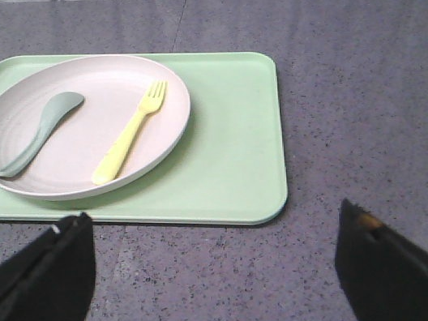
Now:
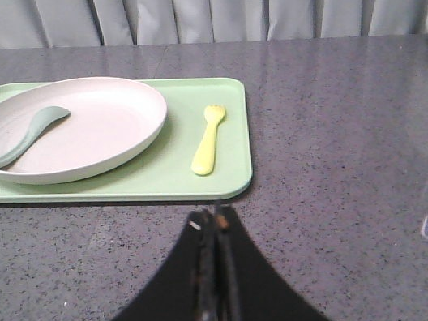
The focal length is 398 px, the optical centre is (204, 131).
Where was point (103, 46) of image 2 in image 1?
[115, 0]
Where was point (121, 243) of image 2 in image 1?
[147, 277]
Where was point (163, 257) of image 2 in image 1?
[192, 297]
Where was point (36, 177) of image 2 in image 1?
[53, 197]
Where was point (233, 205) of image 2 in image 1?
[265, 230]
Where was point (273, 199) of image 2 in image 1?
[310, 224]
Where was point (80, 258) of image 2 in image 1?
[104, 295]
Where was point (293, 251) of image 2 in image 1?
[333, 296]
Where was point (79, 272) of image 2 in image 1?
[105, 313]
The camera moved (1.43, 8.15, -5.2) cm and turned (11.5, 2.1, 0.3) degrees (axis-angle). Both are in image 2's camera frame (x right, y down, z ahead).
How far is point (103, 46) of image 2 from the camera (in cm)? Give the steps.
Match in image 1: (115, 0)
Lens distortion: small
Without the rotation = (115, 0) rotated by (-11.5, -2.1, -0.3) degrees = (103, 84)
Shift in y = 84 - 46 = 38 px
Pixels from centre = 84 - 131 = -47 px
Depth = (focal length × move down - pixels from centre × move ahead) / shift = (398 × 8.15 - (-47) × (-5.2)) / 38 = (3243.7 - 244.4) / 38 = 2999.3 / 38 = 78.9 cm
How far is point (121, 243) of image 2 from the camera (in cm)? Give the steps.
Match in image 1: (147, 277)
Lens distortion: small
Without the rotation = (147, 277) rotated by (-11.5, -2.1, -0.3) degrees = (126, 378)
Shift in y = 378 - 243 = 135 px
Pixels from centre = 378 - 131 = 247 px
Depth = (focal length × move down - pixels from centre × move ahead) / shift = (398 × 8.15 - 247 × (-5.2)) / 135 = (3243.7 - (-1284.4)) / 135 = 4528.1 / 135 = 33.5 cm
